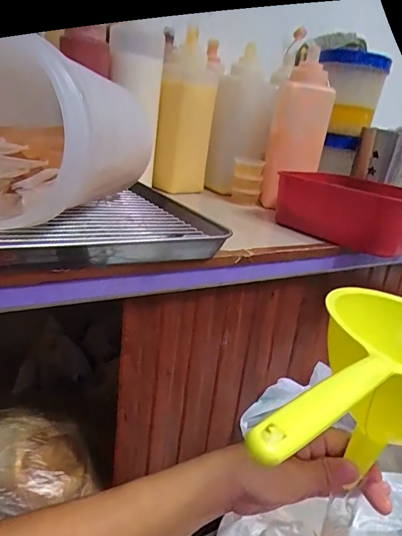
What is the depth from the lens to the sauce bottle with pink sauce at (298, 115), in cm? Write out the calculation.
Edge pixels: (312, 43), (275, 206)
Physical size parallel to the image plane ~ 26.7 cm
Apparent size = sqrt((312 - 275)**2 + (206 - 43)**2) = 167 px
Focal length ~ 410 px
Depth = focal length * physical size / apparent size = 410 * 26.7 / 167 = 65.6 cm
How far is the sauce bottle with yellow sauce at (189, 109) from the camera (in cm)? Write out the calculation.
Edge pixels: (194, 27), (179, 194)
Physical size parallel to the image plane ~ 27.2 cm
Apparent size = sqrt((194 - 179)**2 + (194 - 27)**2) = 168 px
Depth = focal length * physical size / apparent size = 410 * 27.2 / 168 = 66.4 cm
